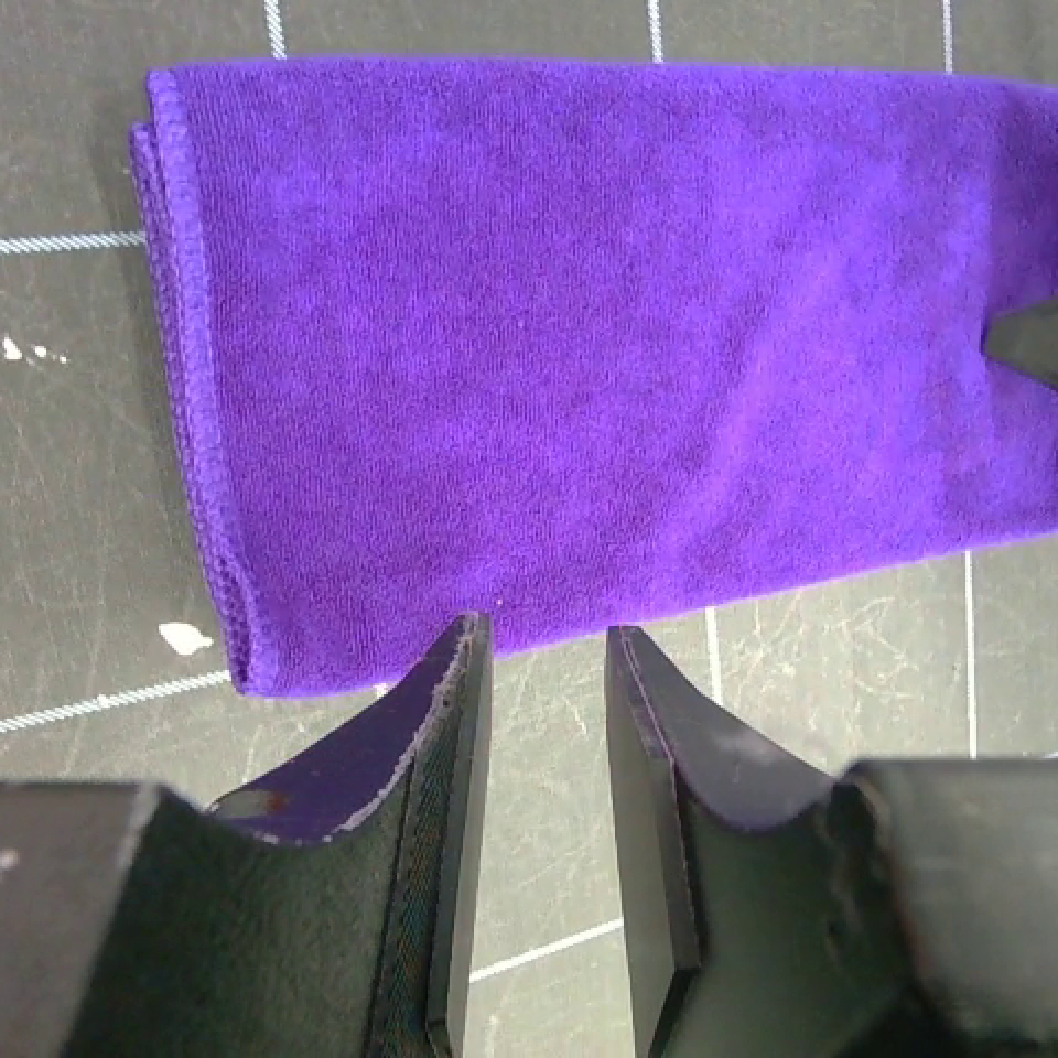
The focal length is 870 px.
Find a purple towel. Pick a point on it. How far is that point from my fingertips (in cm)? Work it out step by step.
Where the fingertips would meet: at (546, 640), depth: about 14.9 cm
Purple towel: at (552, 347), depth: about 23.1 cm
Forward = object depth - fingertip depth = 23.1 - 14.9 = 8.2 cm
Right of the fingertips: about 0.0 cm
Down from the fingertips: about -6.8 cm
Total distance = sqrt(forward^2 + right^2 + down^2) = sqrt(8.2^2 + 0.0^2 + (-6.8)^2) = 10.7 cm
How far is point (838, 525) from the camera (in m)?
0.266
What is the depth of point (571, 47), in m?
0.234
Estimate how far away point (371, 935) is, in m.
0.056
